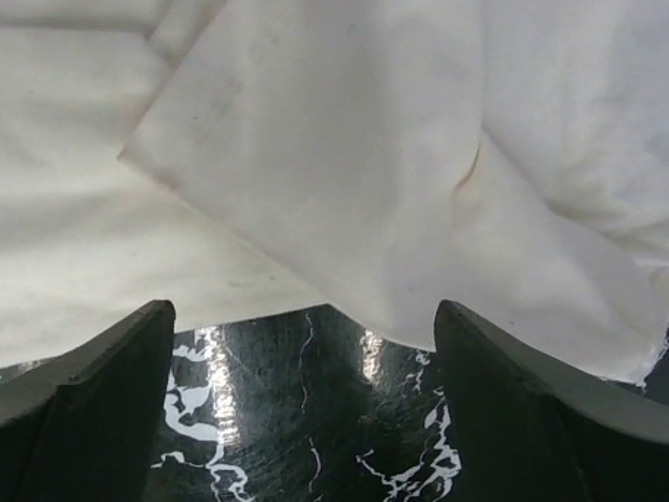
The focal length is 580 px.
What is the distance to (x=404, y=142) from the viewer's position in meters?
0.190

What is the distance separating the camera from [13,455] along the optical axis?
6.8cm

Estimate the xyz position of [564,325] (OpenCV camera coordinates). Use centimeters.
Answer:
(8.1, 2.6, 20.7)

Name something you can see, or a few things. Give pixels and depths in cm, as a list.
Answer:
- cream t-shirt (347, 103): 18.5 cm

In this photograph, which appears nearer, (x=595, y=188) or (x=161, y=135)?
(x=161, y=135)

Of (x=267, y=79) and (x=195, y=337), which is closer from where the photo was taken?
(x=267, y=79)

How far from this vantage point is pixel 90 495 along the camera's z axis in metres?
0.092

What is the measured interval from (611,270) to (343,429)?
0.511 feet

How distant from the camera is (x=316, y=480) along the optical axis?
330 mm

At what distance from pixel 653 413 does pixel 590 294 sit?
5.47 inches

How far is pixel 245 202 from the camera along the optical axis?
0.180m

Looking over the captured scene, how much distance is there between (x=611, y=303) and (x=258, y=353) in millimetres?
143

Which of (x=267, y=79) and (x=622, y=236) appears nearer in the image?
(x=267, y=79)

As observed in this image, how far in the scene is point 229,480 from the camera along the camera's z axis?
30.5 cm

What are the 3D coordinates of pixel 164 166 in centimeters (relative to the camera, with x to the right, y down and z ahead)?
(-5.2, -2.6, 17.1)

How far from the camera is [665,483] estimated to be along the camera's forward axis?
0.183 feet

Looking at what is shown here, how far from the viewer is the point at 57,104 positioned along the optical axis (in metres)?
0.164

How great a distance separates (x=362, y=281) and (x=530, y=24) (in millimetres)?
103
